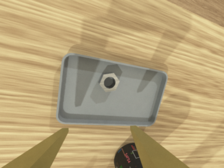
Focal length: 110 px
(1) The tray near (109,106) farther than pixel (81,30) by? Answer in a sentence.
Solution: The tray near (109,106) sits 0.033m further back.
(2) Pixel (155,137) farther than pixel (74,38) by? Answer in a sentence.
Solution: Pixel (155,137) sits 0.079m further back.
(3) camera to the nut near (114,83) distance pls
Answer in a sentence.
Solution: I'd estimate 0.164m.
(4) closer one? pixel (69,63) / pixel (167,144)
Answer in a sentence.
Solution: Pretty sure it's pixel (69,63).
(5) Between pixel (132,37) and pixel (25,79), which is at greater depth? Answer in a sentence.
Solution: It would be pixel (132,37).
